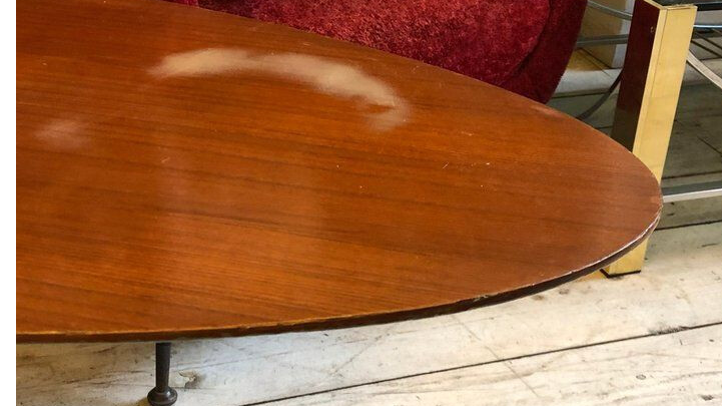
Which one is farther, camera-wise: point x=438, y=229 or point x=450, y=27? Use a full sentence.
Looking at point x=438, y=229 and point x=450, y=27, the one further back is point x=450, y=27.
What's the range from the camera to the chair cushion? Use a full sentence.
The depth of the chair cushion is 1.89 m.
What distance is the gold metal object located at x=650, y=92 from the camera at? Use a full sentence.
From the lens, the gold metal object located at x=650, y=92 is about 1.94 m away.
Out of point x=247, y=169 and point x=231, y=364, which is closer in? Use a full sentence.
Point x=247, y=169 and point x=231, y=364 differ in depth, and the closer of them is point x=247, y=169.
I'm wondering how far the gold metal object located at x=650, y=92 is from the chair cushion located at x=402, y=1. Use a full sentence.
As the crow flies, the chair cushion located at x=402, y=1 to the gold metal object located at x=650, y=92 is 0.37 m.
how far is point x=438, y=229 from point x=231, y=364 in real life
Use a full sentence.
In the real scene, point x=231, y=364 and point x=438, y=229 are separated by 0.75 m, point to point.
